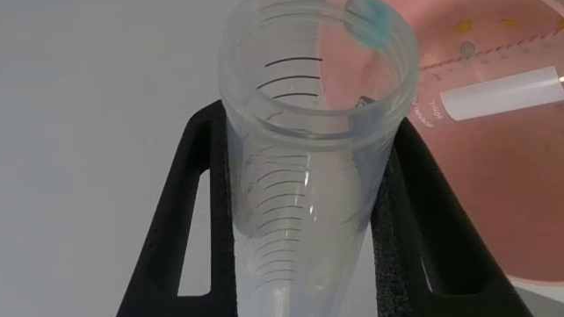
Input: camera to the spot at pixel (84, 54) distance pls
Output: The range from the camera to the spot at pixel (84, 54) is 27.6 cm.
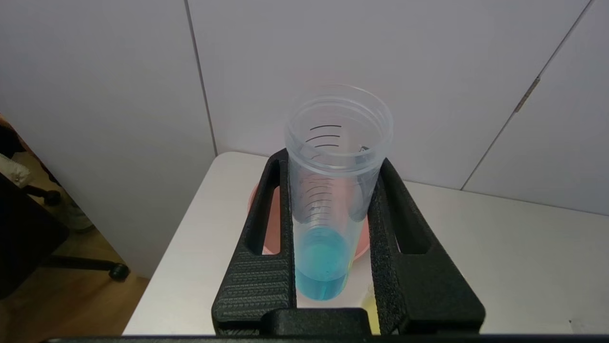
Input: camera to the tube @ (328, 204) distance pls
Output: The range from the camera to the tube @ (328, 204) is 11.1 cm.
